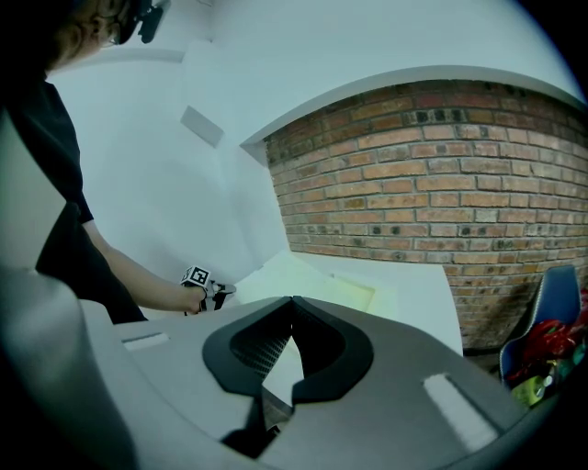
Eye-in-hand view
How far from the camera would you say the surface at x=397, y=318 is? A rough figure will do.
Roughly 31 centimeters
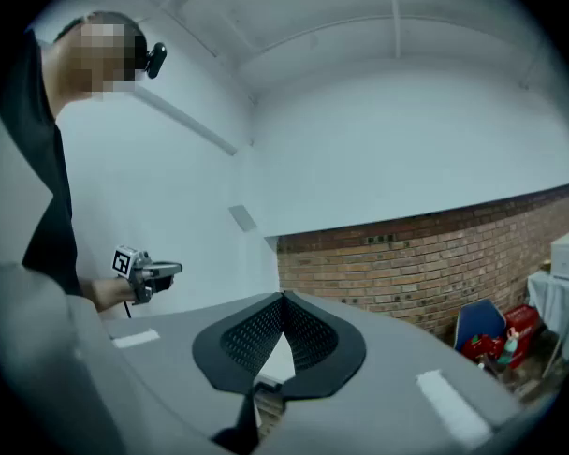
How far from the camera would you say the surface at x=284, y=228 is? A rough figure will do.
Roughly 101 centimeters
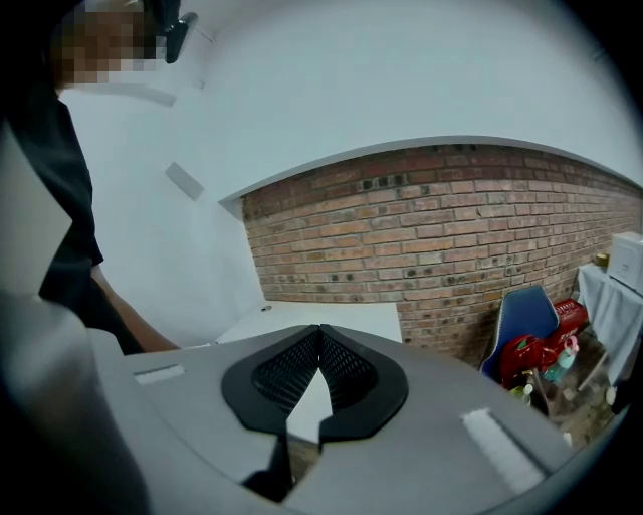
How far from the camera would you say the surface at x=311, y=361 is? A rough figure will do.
Roughly 9 centimeters
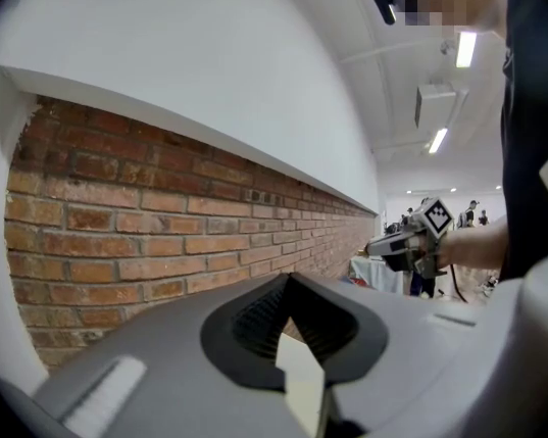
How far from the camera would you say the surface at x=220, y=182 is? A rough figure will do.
Roughly 48 centimeters
